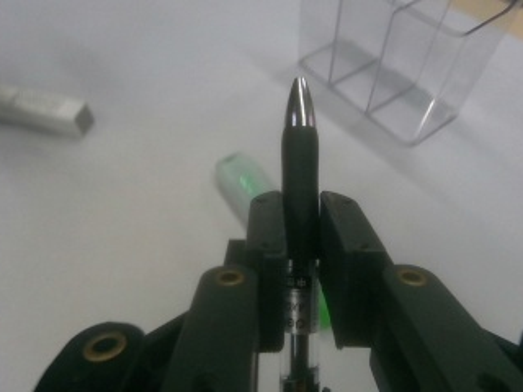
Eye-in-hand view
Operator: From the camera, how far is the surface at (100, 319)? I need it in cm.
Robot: It's about 19.0 cm away.
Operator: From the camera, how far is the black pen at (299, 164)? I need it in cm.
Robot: It's about 8.8 cm away.
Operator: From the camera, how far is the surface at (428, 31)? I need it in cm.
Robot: It's about 18.9 cm away.
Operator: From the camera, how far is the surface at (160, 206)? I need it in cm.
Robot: It's about 22.8 cm away.
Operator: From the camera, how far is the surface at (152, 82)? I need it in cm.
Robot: It's about 29.7 cm away.
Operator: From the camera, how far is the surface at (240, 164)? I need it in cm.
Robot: It's about 22.6 cm away.
